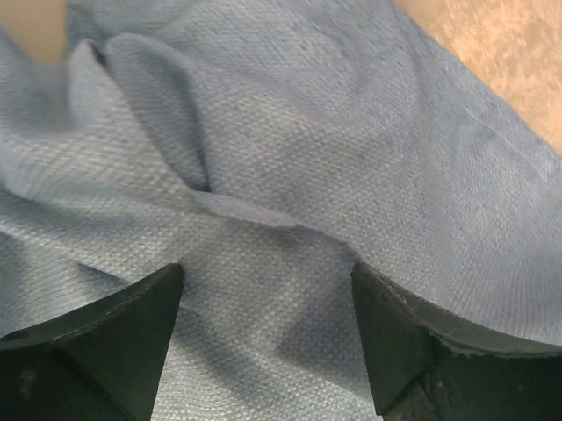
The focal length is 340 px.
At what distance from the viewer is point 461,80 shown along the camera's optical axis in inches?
9.43

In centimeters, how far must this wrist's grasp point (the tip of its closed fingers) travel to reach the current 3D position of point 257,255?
0.8

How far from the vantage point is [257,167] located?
14.8 cm

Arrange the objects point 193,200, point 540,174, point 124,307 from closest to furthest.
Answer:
point 124,307 → point 193,200 → point 540,174

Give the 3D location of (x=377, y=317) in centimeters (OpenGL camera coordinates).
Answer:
(2.9, -3.3, -10.9)

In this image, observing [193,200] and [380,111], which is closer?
[193,200]

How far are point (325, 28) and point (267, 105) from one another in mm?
59

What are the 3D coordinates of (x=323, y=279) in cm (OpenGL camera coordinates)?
(1.7, -2.9, -15.2)

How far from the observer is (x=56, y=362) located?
0.212ft

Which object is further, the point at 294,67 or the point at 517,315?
the point at 517,315

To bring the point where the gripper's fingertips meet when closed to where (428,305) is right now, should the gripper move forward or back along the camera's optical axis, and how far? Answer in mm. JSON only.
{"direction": "back", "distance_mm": 54}

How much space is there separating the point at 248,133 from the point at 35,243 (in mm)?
106

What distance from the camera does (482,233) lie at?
0.218 meters

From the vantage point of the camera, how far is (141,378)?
10.4 centimetres

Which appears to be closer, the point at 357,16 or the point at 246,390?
the point at 246,390

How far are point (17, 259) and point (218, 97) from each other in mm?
125

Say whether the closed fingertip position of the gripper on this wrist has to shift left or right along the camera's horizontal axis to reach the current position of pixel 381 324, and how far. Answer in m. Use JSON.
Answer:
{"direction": "right", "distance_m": 0.038}

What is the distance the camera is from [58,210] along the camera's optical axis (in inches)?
5.93

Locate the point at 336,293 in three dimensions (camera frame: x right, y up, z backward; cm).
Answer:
(2.3, -3.6, -15.3)

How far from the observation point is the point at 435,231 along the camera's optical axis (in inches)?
7.17

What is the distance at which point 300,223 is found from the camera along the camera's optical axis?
14.8cm

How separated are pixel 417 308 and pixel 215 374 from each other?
0.341ft

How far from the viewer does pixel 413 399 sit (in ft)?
0.262

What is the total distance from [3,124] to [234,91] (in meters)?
0.084

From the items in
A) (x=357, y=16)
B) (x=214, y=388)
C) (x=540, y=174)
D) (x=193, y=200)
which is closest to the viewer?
(x=193, y=200)

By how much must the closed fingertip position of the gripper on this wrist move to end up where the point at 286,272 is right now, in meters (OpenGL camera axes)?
(0.009, -0.001, -0.002)

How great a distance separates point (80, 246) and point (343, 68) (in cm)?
14.7
